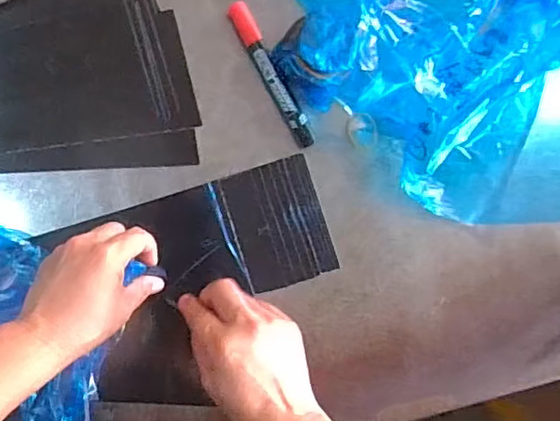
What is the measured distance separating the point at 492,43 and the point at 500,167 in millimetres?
110

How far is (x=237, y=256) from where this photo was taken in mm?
487

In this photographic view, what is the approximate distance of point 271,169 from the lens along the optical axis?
0.501 meters

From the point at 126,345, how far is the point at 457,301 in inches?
11.69

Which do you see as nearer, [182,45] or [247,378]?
[247,378]

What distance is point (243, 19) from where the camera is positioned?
49.3cm

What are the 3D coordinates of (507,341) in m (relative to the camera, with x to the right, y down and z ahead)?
(0.202, 0.119, 0.546)

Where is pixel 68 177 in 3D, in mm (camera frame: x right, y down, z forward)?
(-184, -29, 471)

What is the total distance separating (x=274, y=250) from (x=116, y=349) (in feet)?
0.525

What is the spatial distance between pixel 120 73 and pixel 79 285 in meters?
0.195

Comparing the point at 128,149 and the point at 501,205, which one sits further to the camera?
the point at 501,205

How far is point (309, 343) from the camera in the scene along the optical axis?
502 millimetres

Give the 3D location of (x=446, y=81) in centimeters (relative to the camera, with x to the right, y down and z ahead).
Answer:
(13.7, -10.9, 50.5)

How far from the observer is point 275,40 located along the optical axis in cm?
51.0

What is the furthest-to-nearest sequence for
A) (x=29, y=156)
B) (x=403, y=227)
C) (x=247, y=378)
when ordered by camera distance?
(x=403, y=227)
(x=29, y=156)
(x=247, y=378)

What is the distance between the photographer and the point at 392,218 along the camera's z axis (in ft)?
1.717

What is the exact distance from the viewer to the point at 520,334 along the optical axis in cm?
54.9

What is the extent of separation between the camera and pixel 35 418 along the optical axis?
0.410m

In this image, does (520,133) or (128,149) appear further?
(520,133)

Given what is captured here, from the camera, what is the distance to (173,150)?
484 millimetres

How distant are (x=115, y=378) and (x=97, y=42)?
290mm

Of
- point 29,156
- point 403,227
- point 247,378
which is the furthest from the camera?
point 403,227

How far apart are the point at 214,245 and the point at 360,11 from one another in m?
0.223
